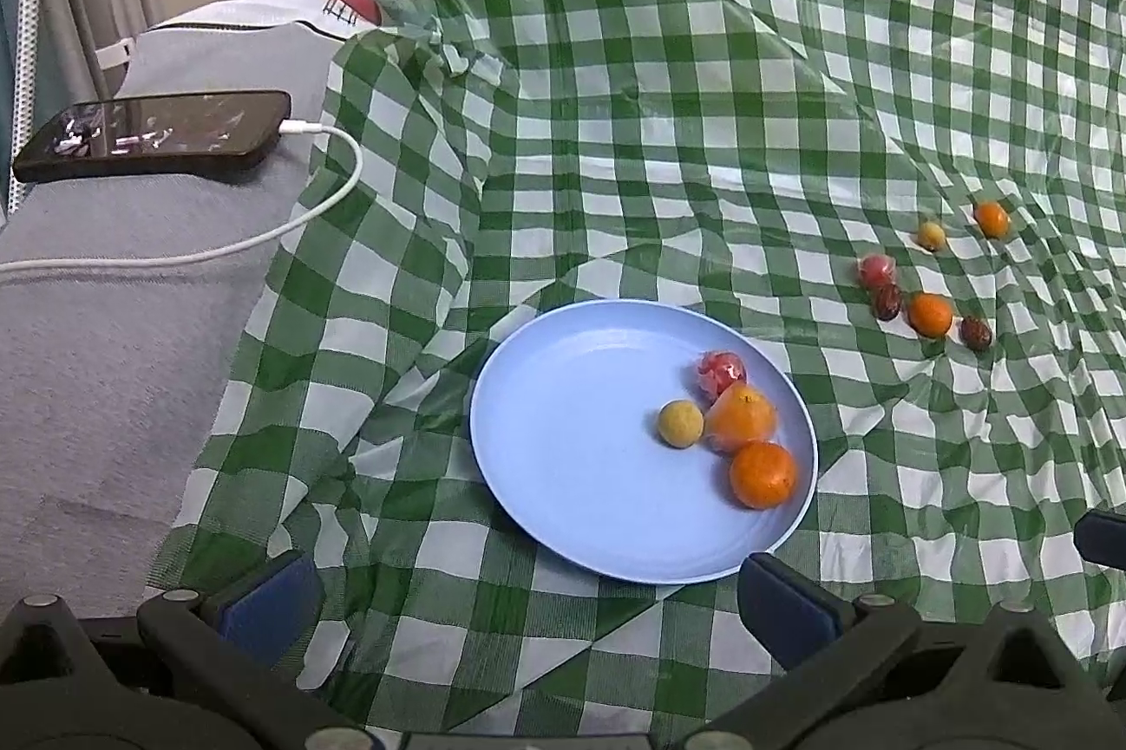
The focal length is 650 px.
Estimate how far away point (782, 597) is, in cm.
11.6
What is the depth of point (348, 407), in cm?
27.3
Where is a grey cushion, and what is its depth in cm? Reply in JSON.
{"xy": [58, 378], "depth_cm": 20.0}
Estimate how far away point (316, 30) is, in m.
0.418
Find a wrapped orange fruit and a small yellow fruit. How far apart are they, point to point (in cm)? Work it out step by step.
Wrapped orange fruit: pixel (741, 417), depth ~ 35.6 cm
Small yellow fruit: pixel (680, 421), depth ~ 36.4 cm
Difference across the image ~ 3.4 cm
Depth difference = 36.4 - 35.6 = 0.8 cm
Total distance = sqrt(difference across the image**2 + depth difference**2) = sqrt(3.4**2 + 0.8**2) = 3.5 cm
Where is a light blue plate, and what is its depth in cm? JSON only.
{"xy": [579, 430], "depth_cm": 37.8}
